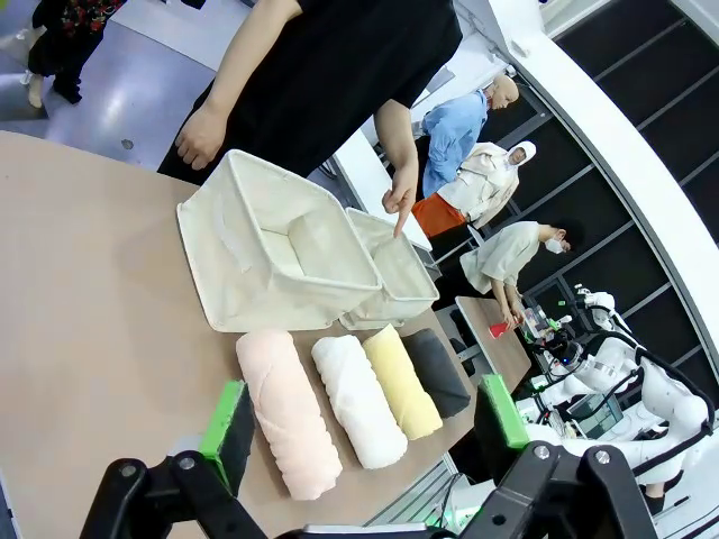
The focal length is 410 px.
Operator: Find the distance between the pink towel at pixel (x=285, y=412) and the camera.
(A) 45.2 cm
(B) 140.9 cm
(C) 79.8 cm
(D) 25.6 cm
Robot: A
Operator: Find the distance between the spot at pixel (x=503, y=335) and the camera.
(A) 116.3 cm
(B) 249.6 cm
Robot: B
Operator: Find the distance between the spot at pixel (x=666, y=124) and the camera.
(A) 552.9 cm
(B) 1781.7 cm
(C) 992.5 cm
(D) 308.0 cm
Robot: D
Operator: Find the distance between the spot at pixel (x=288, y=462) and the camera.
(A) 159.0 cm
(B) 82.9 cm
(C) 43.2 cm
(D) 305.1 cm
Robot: C
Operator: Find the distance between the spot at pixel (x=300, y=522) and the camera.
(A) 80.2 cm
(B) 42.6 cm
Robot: B
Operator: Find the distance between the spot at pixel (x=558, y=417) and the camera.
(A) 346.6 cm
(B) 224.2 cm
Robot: B
